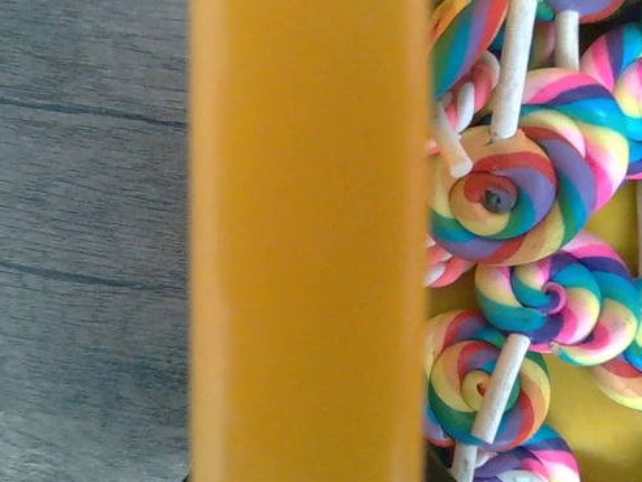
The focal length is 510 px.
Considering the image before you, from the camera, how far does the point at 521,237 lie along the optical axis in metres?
0.084

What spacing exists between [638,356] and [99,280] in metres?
0.100

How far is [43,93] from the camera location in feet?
0.316

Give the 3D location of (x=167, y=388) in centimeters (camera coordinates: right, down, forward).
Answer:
(-3.0, 2.9, 10.1)

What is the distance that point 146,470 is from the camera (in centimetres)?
10.2

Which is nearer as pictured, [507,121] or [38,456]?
[507,121]

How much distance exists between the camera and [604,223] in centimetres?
9.4

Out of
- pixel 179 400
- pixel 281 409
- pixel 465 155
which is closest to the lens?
pixel 281 409

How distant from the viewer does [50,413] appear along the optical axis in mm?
101

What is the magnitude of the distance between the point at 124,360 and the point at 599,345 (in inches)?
3.44

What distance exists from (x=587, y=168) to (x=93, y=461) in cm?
10.6

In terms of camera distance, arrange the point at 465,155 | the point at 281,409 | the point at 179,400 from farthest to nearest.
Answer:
1. the point at 179,400
2. the point at 465,155
3. the point at 281,409

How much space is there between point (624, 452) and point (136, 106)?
113 mm

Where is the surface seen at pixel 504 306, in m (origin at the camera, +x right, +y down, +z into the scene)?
(0.032, 0.011, 0.089)

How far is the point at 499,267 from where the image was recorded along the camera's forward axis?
0.290 ft

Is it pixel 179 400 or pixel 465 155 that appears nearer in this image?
pixel 465 155

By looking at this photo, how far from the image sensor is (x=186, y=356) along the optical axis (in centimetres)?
10.0

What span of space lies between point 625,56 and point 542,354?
55mm

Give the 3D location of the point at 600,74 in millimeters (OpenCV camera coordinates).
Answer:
(48, -29, 87)

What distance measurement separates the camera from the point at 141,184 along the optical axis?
98 millimetres

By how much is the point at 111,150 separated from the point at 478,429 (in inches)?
3.31

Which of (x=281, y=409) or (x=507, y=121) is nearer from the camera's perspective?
(x=281, y=409)

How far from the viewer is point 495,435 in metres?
0.088
